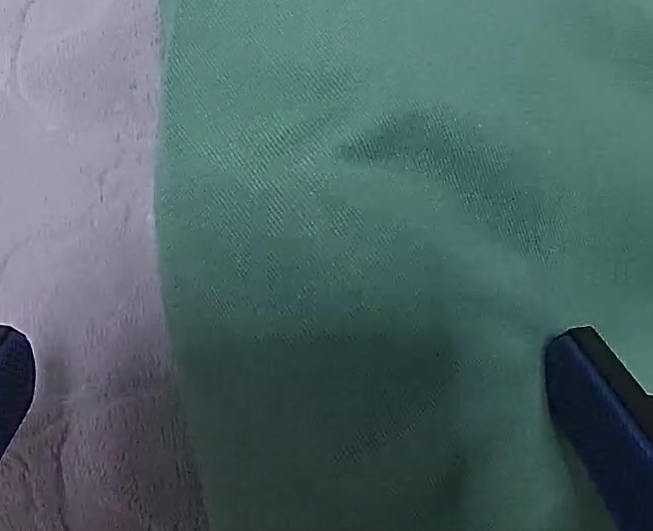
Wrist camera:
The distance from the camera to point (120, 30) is 130 mm.
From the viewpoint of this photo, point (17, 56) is 122 mm away.
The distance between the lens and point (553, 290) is 115 mm.
